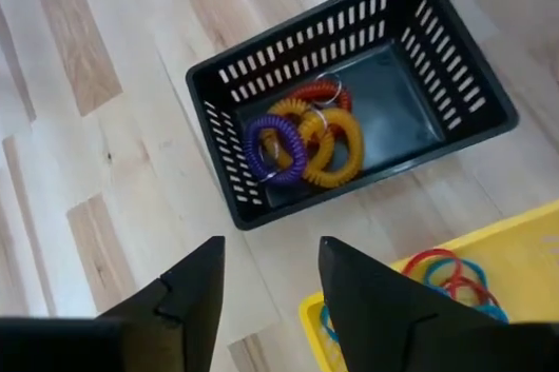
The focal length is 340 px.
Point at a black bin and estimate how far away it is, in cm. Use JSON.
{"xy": [450, 105], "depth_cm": 20.9}
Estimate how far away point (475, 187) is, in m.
0.22
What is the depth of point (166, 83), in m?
0.29
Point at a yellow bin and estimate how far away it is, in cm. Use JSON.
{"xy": [535, 237], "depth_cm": 19.8}
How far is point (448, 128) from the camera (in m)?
0.22
